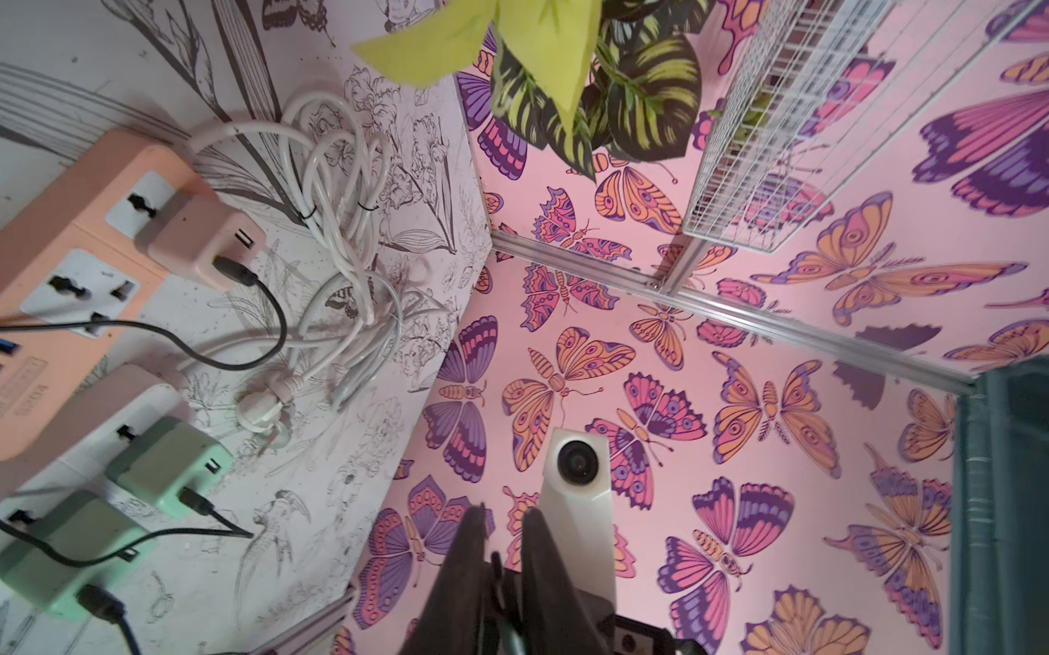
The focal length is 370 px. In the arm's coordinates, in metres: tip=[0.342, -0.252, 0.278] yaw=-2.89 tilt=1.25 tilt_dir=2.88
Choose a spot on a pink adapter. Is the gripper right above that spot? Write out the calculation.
Pink adapter: pixel (198, 244)
Where the gripper would land: left of the picture
Error right in the picture ≈ 0.063 m
Error up in the picture ≈ -0.025 m
Picture right, in the arm's axes = (cos(yaw), sin(yaw)) = (cos(-2.89), sin(-2.89)) = (-0.969, -0.249)
Picture up, in the arm's axes = (-sin(yaw), cos(yaw)) = (0.249, -0.969)
Move = error right * picture right + error up * picture up = 0.063 * (-0.969, -0.249) + (-0.025) * (0.249, -0.969) = (-0.067, 0.009) m
Target = tip + move = (0.342, -0.252) + (-0.067, 0.009) = (0.275, -0.243) m
Length of the move = sqrt((-0.067)^2 + 0.009^2) = 0.068 m
Lined up (within 0.02 m)? 0.068 >= 0.02, so no
